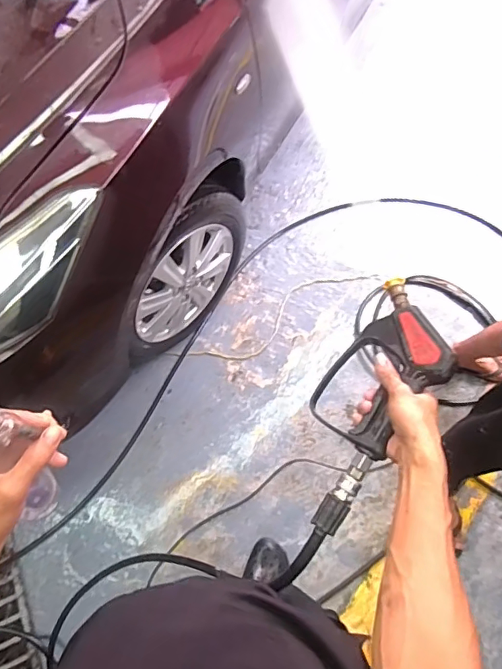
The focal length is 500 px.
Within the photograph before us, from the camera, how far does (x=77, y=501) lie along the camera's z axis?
152.6 centimetres

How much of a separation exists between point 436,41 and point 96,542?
2649 millimetres

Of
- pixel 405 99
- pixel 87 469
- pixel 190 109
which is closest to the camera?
pixel 190 109

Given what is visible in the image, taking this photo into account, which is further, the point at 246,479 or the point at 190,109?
the point at 246,479

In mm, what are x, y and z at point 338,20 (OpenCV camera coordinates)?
(316, -1136, 1754)

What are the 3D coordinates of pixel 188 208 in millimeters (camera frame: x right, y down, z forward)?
(-163, -330, 1279)

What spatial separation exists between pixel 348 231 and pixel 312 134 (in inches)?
19.71

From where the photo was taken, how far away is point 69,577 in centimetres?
147.0

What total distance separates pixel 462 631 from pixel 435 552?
6.8 cm

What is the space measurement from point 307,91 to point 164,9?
122.3cm

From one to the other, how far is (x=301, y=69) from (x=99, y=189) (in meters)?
1.352

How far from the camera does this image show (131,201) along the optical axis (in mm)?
1022

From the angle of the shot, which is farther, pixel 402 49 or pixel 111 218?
pixel 402 49

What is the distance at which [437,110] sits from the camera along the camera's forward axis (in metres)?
2.210

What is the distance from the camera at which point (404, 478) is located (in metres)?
0.563

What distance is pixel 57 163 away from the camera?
3.013ft

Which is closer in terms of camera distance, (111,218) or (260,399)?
(111,218)

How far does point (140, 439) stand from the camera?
1.607 metres

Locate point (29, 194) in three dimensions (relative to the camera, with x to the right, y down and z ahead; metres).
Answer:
(-0.412, -0.261, 0.897)

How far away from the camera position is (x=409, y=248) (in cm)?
187.1

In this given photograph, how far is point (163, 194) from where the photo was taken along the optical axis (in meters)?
1.080

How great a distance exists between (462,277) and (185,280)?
39.85 inches

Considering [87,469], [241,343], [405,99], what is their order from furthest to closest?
[405,99] → [241,343] → [87,469]
